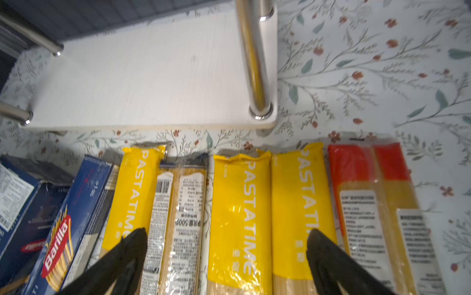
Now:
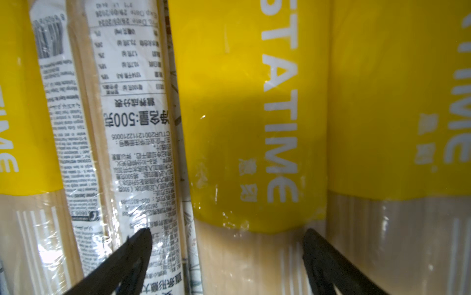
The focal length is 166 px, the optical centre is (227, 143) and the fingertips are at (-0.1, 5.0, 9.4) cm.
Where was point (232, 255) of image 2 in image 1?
out of view
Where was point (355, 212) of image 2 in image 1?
[278, 284]
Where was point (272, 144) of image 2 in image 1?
[246, 245]
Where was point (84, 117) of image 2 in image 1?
[166, 219]
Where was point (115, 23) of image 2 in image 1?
[189, 185]
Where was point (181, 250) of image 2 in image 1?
out of view
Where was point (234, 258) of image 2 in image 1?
out of view
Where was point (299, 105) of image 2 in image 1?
[256, 230]
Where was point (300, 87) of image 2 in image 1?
[256, 222]
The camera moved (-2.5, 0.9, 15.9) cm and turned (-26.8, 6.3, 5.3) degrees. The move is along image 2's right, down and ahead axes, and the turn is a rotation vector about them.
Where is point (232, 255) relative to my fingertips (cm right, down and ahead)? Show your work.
In image 1: out of view, so can't triangulate
Estimated depth ~ 10.2 cm
Right of the camera ~ 0.4 cm
Down from the camera ~ 6.5 cm
From the fingertips = (right, down, depth) - fingertips = (0.4, 6.5, 10.2) - (-0.1, 5.0, 9.4) = (0.5, 1.5, 0.8) cm
Would the fingertips close on that exact spot? maybe
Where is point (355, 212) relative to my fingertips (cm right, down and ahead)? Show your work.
In image 1: (278, 284)
Lens distortion: small
With the camera's turn undone = (278, 284) rotated by (26.8, -6.3, -5.3) degrees = (257, 178)
Shift in x = 257 - 355 = -98 px
Pixels from centre = 257 - 227 = 30 px
Depth = (focal length * move right - pixels from centre * move ahead) / shift = (166 * (-2.5) - 30 * 15.9) / (-98) = (-415 - 477) / (-98) = -892 / (-98) = 9.1 cm
Right of the camera ~ 7.1 cm
Down from the camera ~ 3.5 cm
From the fingertips = (right, down, depth) - fingertips = (7.1, 3.5, 9.1) - (-0.1, 5.0, 9.4) = (7.2, -1.5, -0.3) cm
Would the fingertips close on that exact spot? no
